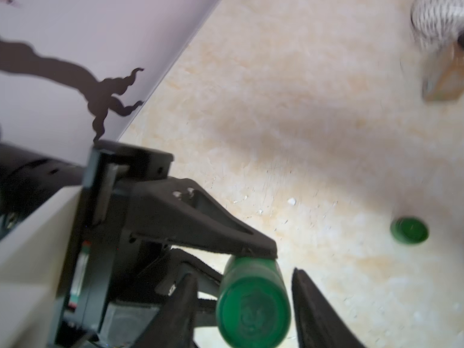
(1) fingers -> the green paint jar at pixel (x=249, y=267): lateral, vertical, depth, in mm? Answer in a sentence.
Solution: The hand-frame displacement from the fingertips to the green paint jar is 2 millimeters to the right, 8 millimeters up and 2 millimeters forward.
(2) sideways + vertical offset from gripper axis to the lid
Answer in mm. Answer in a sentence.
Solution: Lining the jaws up with the lid requires a translation of 3 millimeters to the right and 3 millimeters down.
